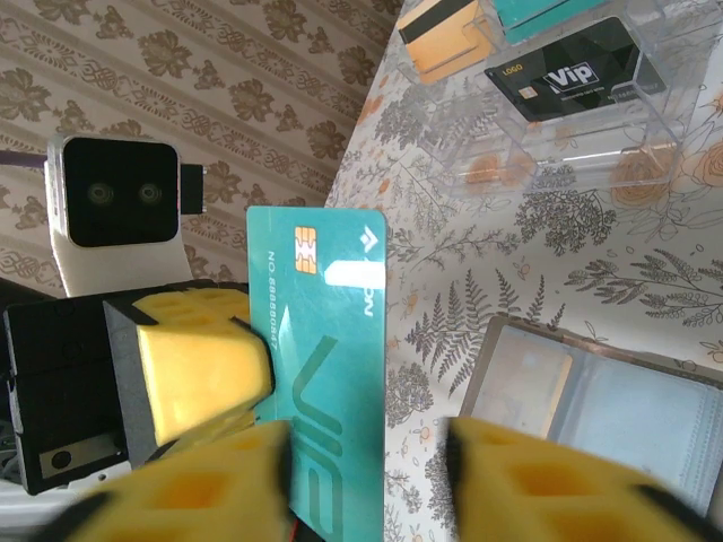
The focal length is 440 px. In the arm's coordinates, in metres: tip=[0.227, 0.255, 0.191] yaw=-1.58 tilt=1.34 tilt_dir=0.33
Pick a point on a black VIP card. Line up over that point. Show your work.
Black VIP card: at (574, 77)
Spot straight below the gripper: (372, 439)
Offset right in the picture ≈ 0.051 m
Offset up in the picture ≈ 0.219 m
Picture right, in the arm's axes = (cos(yaw), sin(yaw)) = (cos(-1.58), sin(-1.58)) = (-0.009, -1.000)
Picture up, in the arm's axes = (-sin(yaw), cos(yaw)) = (1.000, -0.009)
Move = offset right * picture right + offset up * picture up = 0.051 * (-0.009, -1.000) + 0.219 * (1.000, -0.009) = (0.219, -0.053) m
Goal = tip + move = (0.227, 0.255) + (0.219, -0.053) = (0.446, 0.202) m
Distance to move = sqrt(0.219^2 + (-0.053)^2) = 0.225 m
Already lined up (within 0.02 m)? 0.225 >= 0.02, so no
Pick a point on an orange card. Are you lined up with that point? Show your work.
Orange card: at (444, 34)
Spot straight below the gripper: (372, 439)
Offset right in the picture ≈ 0.006 m
Offset up in the picture ≈ 0.318 m
Picture right, in the arm's axes = (cos(yaw), sin(yaw)) = (cos(-1.58), sin(-1.58)) = (-0.009, -1.000)
Picture up, in the arm's axes = (-sin(yaw), cos(yaw)) = (1.000, -0.009)
Move = offset right * picture right + offset up * picture up = 0.006 * (-0.009, -1.000) + 0.318 * (1.000, -0.009) = (0.318, -0.009) m
Goal = tip + move = (0.227, 0.255) + (0.318, -0.009) = (0.545, 0.246) m
Distance to move = sqrt(0.318^2 + (-0.009)^2) = 0.318 m
Lined up (within 0.02 m)? 0.318 >= 0.02, so no
